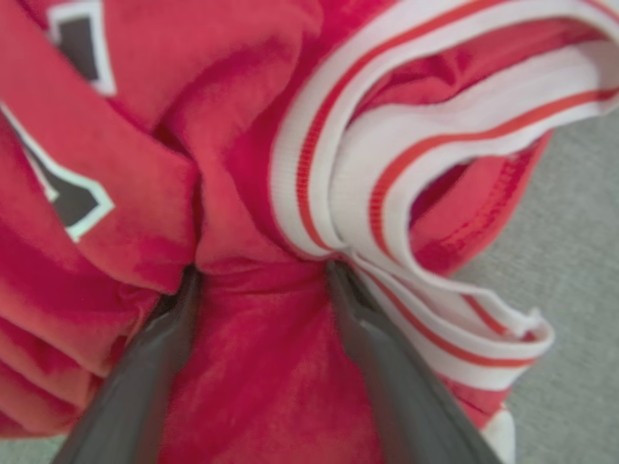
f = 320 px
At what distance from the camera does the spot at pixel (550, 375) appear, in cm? 10.1cm
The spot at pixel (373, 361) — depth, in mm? 75mm
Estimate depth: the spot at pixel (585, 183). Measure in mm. 103mm
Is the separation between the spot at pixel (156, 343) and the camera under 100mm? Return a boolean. True
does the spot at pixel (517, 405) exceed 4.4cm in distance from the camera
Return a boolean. True
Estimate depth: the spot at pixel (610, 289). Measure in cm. 10.3cm
